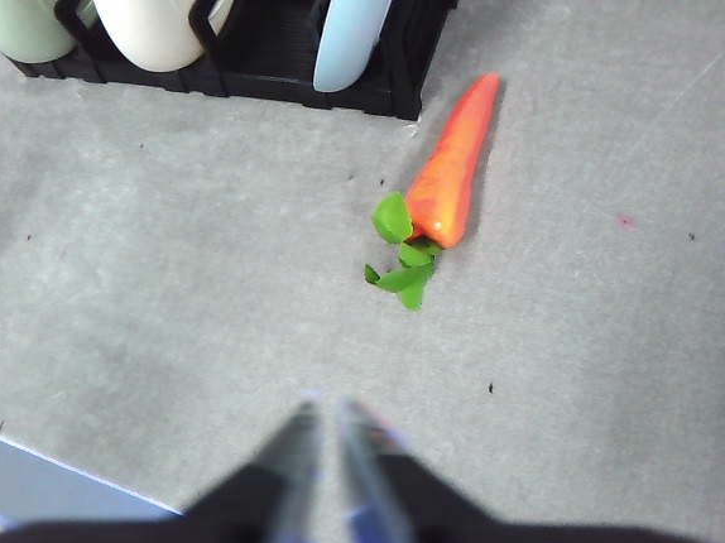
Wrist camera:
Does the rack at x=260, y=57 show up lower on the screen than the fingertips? No.
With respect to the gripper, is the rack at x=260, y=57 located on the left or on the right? Pretty sure it's left.
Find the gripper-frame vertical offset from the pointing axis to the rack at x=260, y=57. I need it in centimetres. You'd move 8.9 centimetres up.
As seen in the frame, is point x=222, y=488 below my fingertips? Yes.
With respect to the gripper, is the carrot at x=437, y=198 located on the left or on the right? Pretty sure it's right.
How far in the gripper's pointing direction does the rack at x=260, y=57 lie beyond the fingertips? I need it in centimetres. Approx. 39.0 centimetres.
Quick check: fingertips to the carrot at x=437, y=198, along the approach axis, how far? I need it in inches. Something like 9.2 inches.
